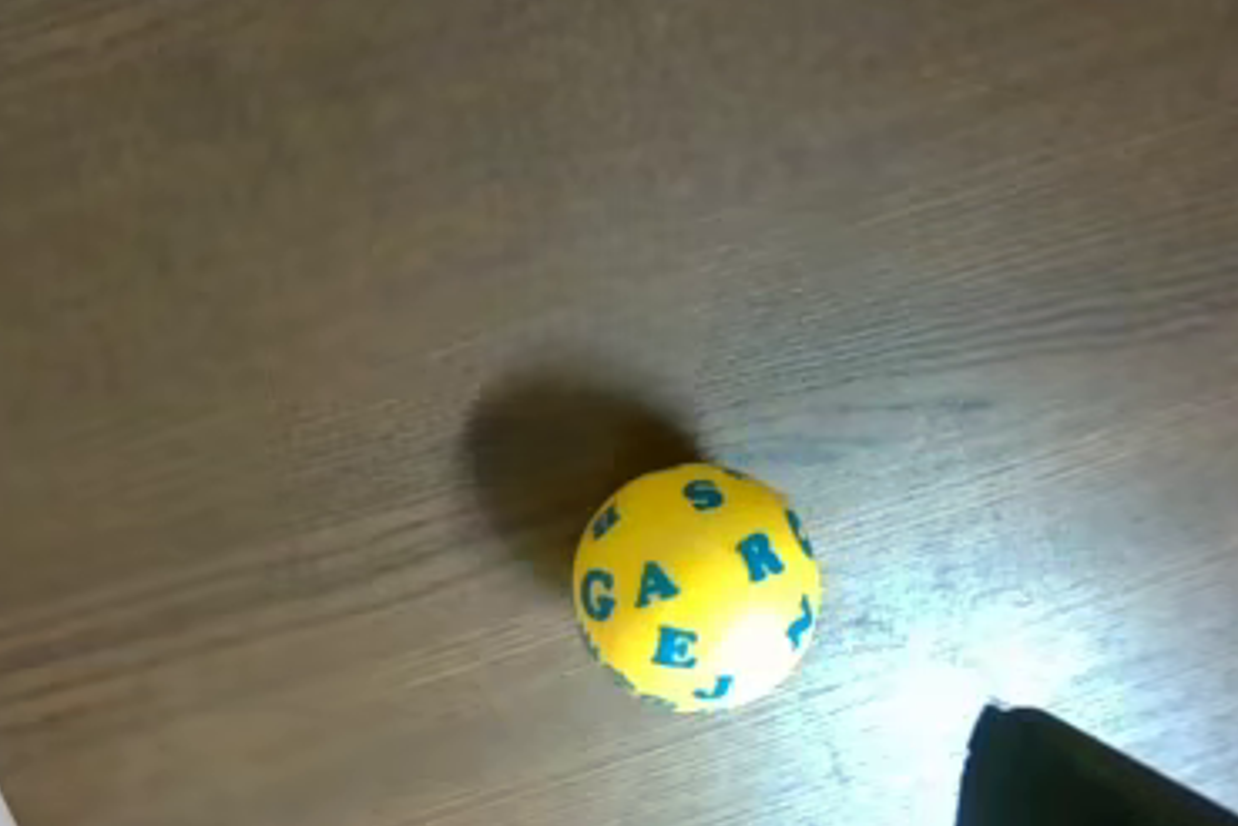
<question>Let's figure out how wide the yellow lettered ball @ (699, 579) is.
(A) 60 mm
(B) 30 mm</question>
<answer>(A)</answer>
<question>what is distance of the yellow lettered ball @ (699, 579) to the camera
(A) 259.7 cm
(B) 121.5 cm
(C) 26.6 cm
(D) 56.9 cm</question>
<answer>(C)</answer>
